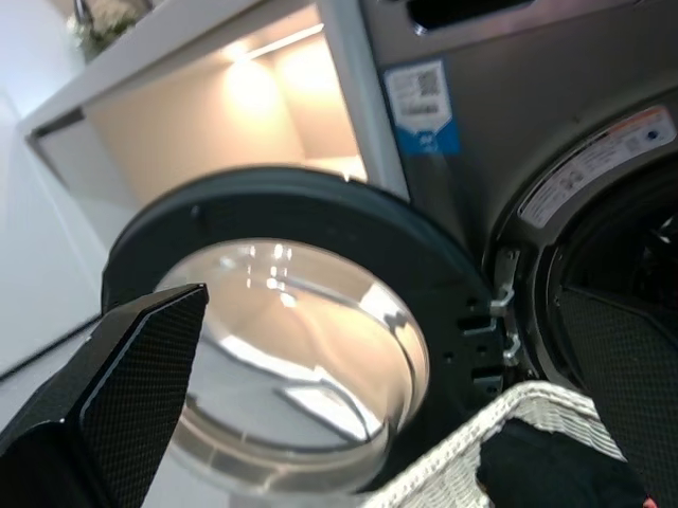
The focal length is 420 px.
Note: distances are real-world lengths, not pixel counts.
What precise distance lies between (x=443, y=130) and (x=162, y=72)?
0.361m

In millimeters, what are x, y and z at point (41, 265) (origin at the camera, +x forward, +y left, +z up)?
(1369, 990, -25)

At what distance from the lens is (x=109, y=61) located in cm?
54.3

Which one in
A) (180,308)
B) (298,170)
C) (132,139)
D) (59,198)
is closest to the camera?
(180,308)

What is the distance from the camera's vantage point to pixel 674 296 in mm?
315

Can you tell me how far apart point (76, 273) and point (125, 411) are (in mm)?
1629

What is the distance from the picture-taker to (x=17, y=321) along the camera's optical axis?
4.505ft

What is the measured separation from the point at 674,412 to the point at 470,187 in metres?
0.294

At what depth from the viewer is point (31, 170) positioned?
4.209 feet

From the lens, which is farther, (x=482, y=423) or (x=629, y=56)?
(x=482, y=423)

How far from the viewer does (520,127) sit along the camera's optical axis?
289 millimetres

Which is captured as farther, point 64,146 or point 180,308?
point 64,146

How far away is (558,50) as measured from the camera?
245 mm

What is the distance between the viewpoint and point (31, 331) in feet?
4.635

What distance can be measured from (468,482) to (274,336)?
0.219 metres

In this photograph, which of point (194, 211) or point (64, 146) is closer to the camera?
point (194, 211)

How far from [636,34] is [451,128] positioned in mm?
127

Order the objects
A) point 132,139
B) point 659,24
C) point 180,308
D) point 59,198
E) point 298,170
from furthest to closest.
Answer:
point 59,198
point 132,139
point 298,170
point 659,24
point 180,308

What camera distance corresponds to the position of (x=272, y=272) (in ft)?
1.147

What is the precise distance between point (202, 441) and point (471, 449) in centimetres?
26.3

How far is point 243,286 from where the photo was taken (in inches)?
13.81

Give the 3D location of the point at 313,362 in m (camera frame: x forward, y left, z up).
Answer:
(0.368, 0.022, -0.093)

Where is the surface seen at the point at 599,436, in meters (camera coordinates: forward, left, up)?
(0.378, -0.242, -0.166)
